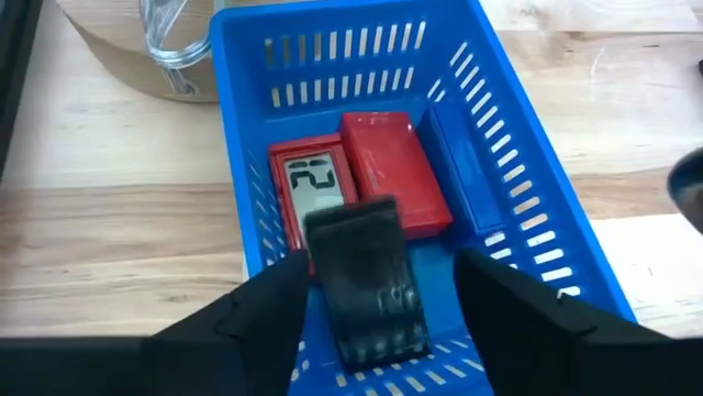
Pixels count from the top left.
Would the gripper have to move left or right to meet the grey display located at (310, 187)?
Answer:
For the grey display located at (310, 187), it's left.
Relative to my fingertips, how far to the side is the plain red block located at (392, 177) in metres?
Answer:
Just about 0.007 m right.
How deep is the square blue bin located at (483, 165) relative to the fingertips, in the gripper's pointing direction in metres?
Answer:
Roughly 0.057 m ahead of the tips.
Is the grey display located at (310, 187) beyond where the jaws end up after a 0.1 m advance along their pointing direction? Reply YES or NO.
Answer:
NO.
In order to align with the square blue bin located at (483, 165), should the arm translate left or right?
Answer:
Confirmed: right.
